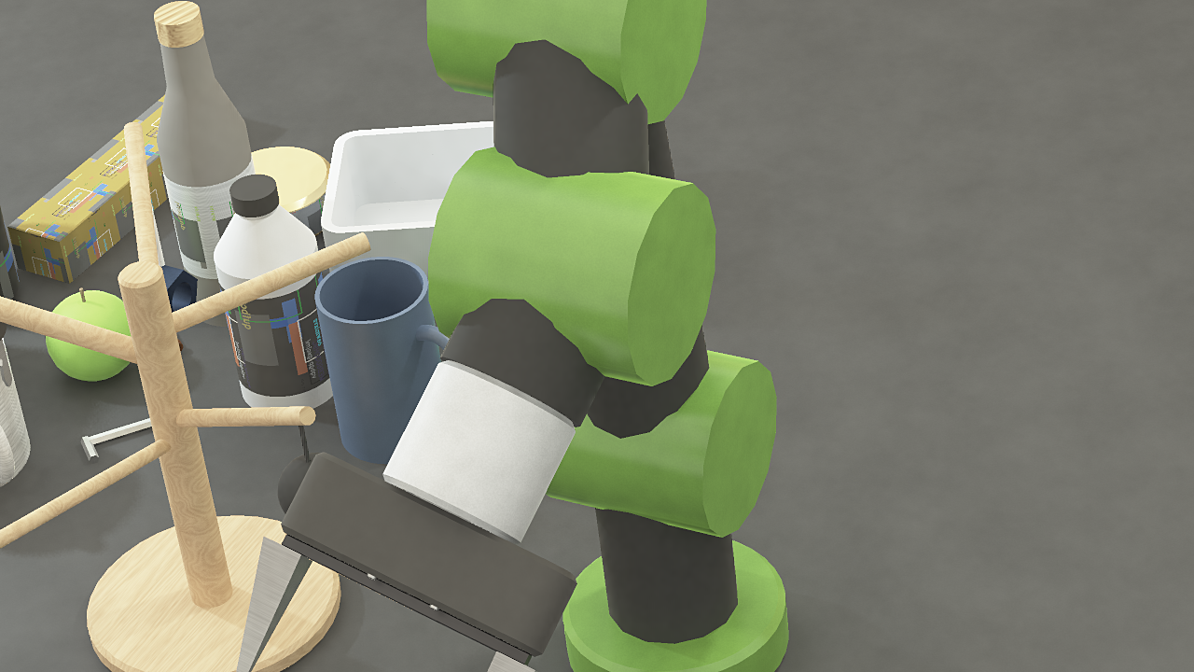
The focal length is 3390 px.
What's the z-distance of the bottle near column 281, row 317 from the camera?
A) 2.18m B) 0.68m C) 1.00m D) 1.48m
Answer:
A) 2.18m
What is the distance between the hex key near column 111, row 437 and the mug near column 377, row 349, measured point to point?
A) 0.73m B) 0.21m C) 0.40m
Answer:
B) 0.21m
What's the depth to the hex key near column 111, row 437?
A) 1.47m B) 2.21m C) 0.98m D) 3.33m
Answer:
B) 2.21m
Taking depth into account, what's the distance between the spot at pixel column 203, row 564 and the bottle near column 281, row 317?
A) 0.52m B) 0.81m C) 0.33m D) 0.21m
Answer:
D) 0.21m
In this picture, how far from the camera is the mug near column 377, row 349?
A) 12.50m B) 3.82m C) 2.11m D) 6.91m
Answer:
C) 2.11m
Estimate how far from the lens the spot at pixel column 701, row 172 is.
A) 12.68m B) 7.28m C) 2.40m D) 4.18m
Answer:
C) 2.40m
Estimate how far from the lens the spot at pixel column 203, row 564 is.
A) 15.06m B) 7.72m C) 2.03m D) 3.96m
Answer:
C) 2.03m
